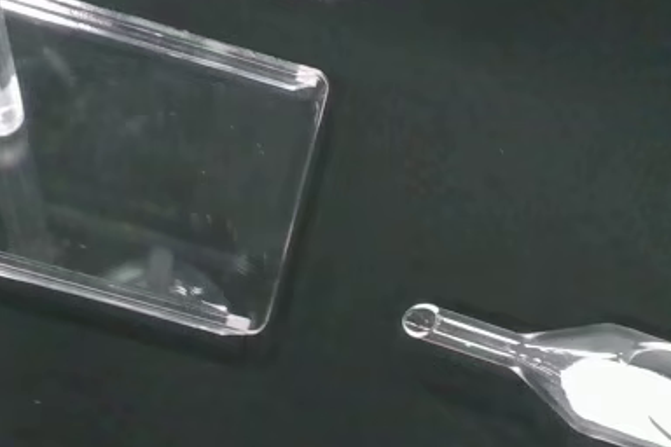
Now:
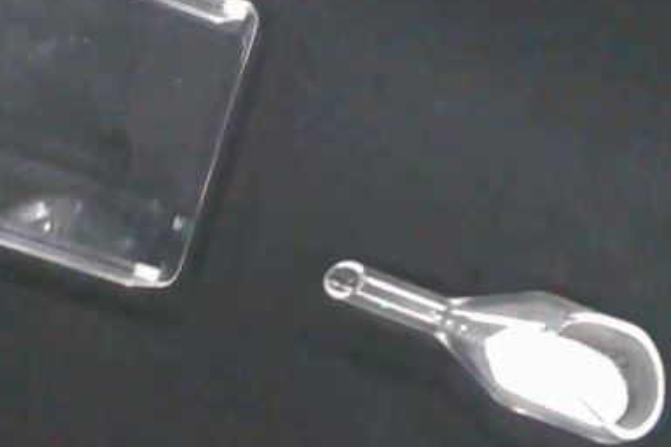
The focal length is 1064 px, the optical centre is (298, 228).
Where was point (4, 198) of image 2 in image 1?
[105, 260]
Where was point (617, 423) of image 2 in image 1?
out of view
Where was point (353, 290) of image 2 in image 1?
[430, 330]
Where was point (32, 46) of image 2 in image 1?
[125, 122]
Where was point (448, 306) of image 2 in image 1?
[521, 341]
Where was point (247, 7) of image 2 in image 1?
[317, 75]
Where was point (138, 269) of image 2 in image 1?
[230, 320]
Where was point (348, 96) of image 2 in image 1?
[414, 149]
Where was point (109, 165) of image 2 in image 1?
[198, 224]
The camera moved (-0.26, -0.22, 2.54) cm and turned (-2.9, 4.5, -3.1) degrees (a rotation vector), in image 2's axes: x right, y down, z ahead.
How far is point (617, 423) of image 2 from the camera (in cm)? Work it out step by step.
In image 1: out of view, so can't triangulate
Depth by eye ≈ 32.1 cm
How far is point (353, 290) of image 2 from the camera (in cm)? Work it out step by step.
In image 1: (430, 330)
Lens distortion: small
With the camera's turn undone = (430, 330) rotated by (2.9, -4.5, 3.1) degrees = (341, 280)
Disparity in x = 341 − 353 = -12 px
Pixels from centre = 341 − 298 = 43 px
Depth = (focal length × move right − pixels from centre × move ahead) ÷ disparity = (1064 × (-0.26) − 43 × 2.54) ÷ (-12) = (-276.64 − 109.22) ÷ (-12) = -385.86 ÷ (-12) = 32.2 cm
